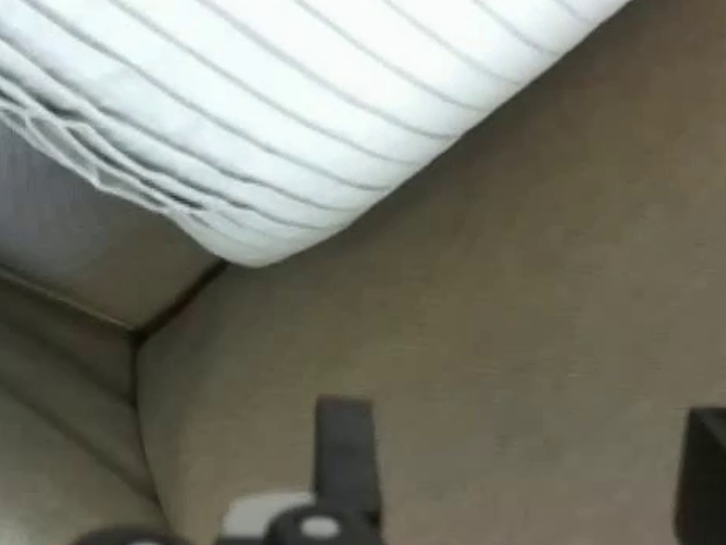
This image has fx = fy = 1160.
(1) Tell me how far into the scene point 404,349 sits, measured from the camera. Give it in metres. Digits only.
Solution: 0.404
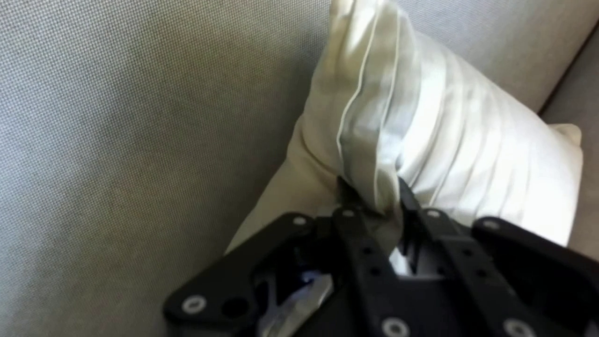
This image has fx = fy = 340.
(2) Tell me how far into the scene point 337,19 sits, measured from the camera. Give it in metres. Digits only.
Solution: 0.149
